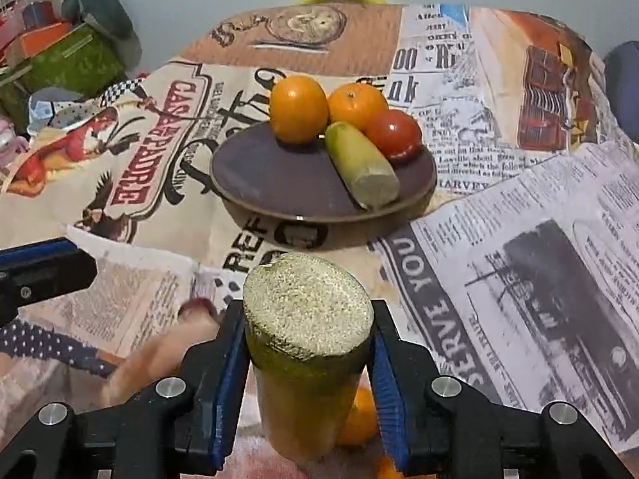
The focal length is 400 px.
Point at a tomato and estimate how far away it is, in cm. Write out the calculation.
Pixel: (395, 132)
Edges: (378, 113), (415, 156)
Apparent span = sqrt((415 - 378)^2 + (156 - 113)^2) = 57 px
True span ≈ 5.0 cm
Distance = focal length * true span / apparent span = 400 * 5.0 / 57 = 35.1 cm
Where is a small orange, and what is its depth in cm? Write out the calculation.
Pixel: (298, 109)
Edges: (298, 75), (298, 144)
Apparent span = 144 - 75 = 69 px
True span ≈ 6.6 cm
Distance = focal length * true span / apparent span = 400 * 6.6 / 69 = 38.3 cm
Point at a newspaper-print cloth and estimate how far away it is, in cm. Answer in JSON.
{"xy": [551, 271], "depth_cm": 24.1}
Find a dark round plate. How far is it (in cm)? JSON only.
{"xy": [270, 178], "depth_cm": 34.6}
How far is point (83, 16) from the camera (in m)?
1.295
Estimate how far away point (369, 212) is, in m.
0.277
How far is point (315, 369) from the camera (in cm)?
9.5
